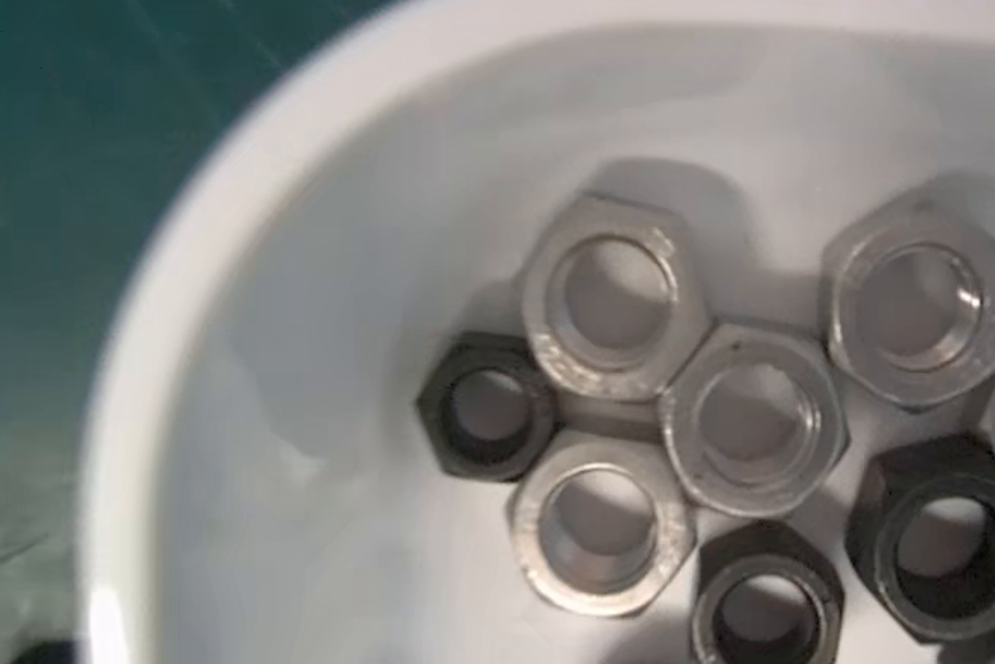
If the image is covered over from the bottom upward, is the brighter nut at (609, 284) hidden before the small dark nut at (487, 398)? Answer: No.
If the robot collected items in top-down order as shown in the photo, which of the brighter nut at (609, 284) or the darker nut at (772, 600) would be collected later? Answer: The darker nut.
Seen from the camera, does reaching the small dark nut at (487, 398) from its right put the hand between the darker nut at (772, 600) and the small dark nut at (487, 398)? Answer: Yes.
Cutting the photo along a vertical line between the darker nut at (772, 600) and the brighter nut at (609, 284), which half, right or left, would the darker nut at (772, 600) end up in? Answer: Right.
